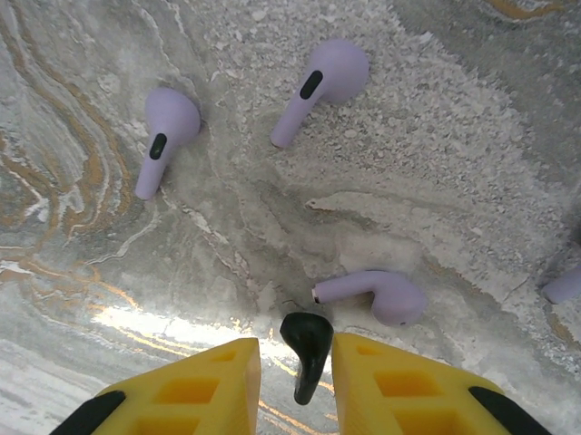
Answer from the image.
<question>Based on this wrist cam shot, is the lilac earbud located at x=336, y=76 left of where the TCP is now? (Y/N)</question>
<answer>N</answer>
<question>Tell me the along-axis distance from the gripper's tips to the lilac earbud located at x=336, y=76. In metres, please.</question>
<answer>Roughly 0.028 m ahead of the tips.</answer>
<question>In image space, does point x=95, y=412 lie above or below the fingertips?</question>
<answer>Point x=95, y=412 appears below the fingertips in the shot.</answer>
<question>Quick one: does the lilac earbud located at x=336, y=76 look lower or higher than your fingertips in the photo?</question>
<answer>The lilac earbud located at x=336, y=76 is higher in the photo.</answer>
